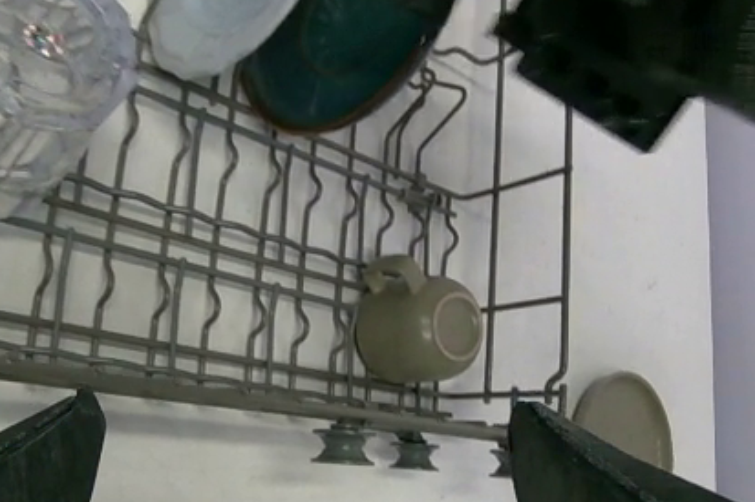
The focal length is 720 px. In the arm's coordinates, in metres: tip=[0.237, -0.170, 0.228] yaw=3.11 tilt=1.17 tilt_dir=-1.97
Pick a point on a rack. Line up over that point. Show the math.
Rack: at (185, 269)
Spot straight below the gripper: (6, 420)
Gap right in the picture ~ 0.081 m
Gap up in the picture ~ 0.081 m
Picture right, in the arm's axes = (cos(yaw), sin(yaw)) = (cos(3.11), sin(3.11)) = (-1.000, 0.032)
Picture up, in the arm's axes = (-sin(yaw), cos(yaw)) = (-0.032, -1.000)
Move = gap right * picture right + gap up * picture up = 0.081 * (-1.000, 0.032) + 0.081 * (-0.032, -1.000) = (-0.084, -0.078) m
New position = tip + move = (0.237, -0.170) + (-0.084, -0.078) = (0.153, -0.248) m
Length of the move = sqrt((-0.084)**2 + (-0.078)**2) = 0.115 m
Lined up before moving (within 0.02 m)? 0.115 >= 0.02, so no
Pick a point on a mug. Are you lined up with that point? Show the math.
Mug: at (417, 322)
Spot straight below the gripper: (6, 420)
Gap right in the picture ~ 0.196 m
Gap up in the picture ~ 0.059 m
Picture right, in the arm's axes = (cos(yaw), sin(yaw)) = (cos(3.11), sin(3.11)) = (-1.000, 0.032)
Picture up, in the arm's axes = (-sin(yaw), cos(yaw)) = (-0.032, -1.000)
Move = gap right * picture right + gap up * picture up = 0.196 * (-1.000, 0.032) + 0.059 * (-0.032, -1.000) = (-0.198, -0.053) m
New position = tip + move = (0.237, -0.170) + (-0.198, -0.053) = (0.039, -0.223) m
Length of the move = sqrt((-0.198)**2 + (-0.053)**2) = 0.205 m
Lined up (within 0.02 m)? 0.205 >= 0.02, so no
